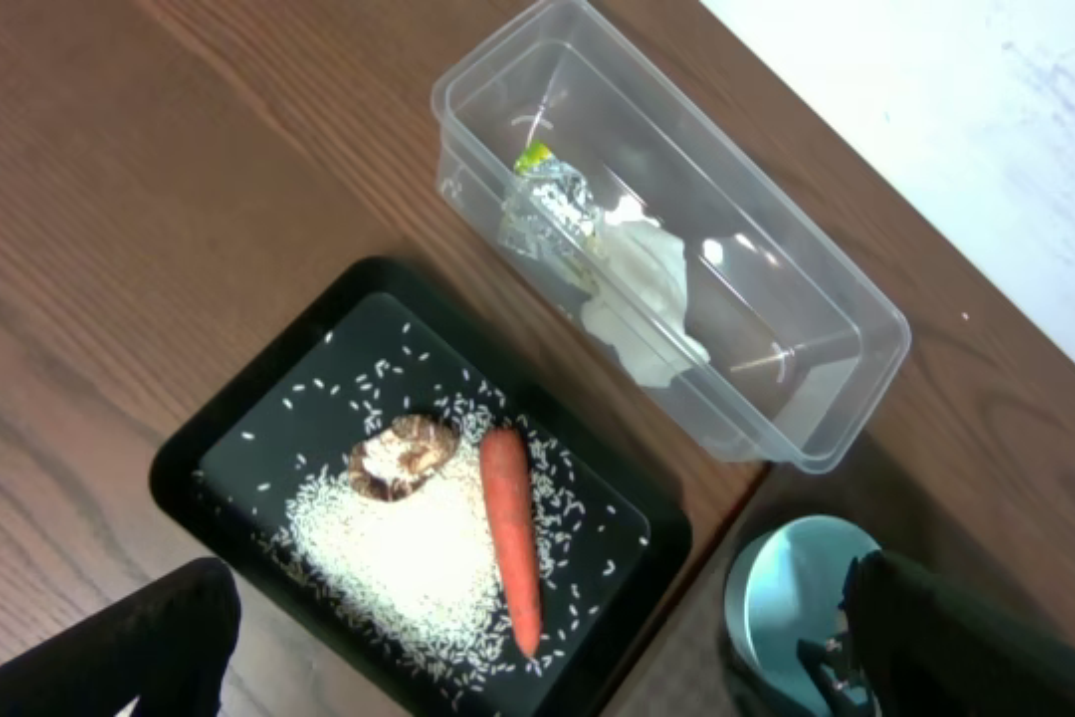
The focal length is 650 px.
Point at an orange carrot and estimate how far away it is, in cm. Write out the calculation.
Pixel: (506, 477)
Edge pixels: (498, 428), (531, 655)
Apparent size = √((531 − 498)² + (655 − 428)²) = 229 px
Real size ≈ 13.6 cm
Depth = focal length × real size ÷ apparent size = 650 × 13.6 ÷ 229 = 38.6 cm
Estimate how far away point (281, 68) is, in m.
0.44
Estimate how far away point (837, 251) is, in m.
0.41
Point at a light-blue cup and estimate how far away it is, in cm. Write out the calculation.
Pixel: (785, 586)
Edge pixels: (768, 681), (817, 517)
Apparent size = √((817 − 768)² + (681 − 517)²) = 171 px
Real size ≈ 11.2 cm
Depth = focal length × real size ÷ apparent size = 650 × 11.2 ÷ 171 = 42.6 cm
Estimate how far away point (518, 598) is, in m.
0.38
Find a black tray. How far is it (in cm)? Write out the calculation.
Pixel: (214, 465)
Edge pixels: (253, 361), (616, 660)
Apparent size = √((616 − 253)² + (660 − 361)²) = 470 px
Real size ≈ 28.6 cm
Depth = focal length × real size ÷ apparent size = 650 × 28.6 ÷ 470 = 39.6 cm
